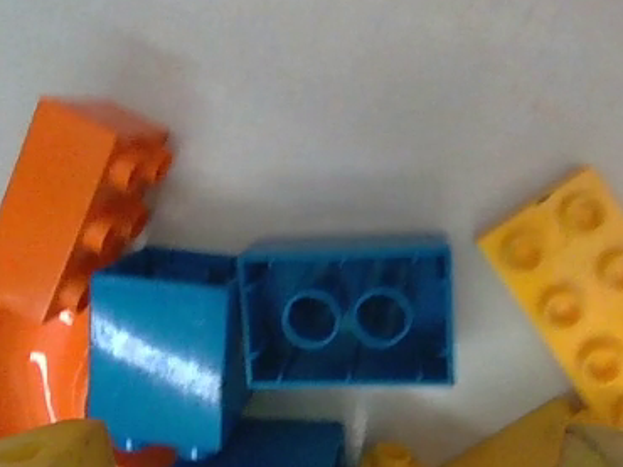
Query: Would a robot be mistaken if it reported that the blue lego located at (342, 311) appears left of the blue brick located at (167, 385) in the camera image?
Result: yes
Query: If the photo were cut vertically halfway between the blue brick located at (167, 385) and the blue lego located at (342, 311), would the blue lego located at (342, 311) be on the right or left piece?
Result: right
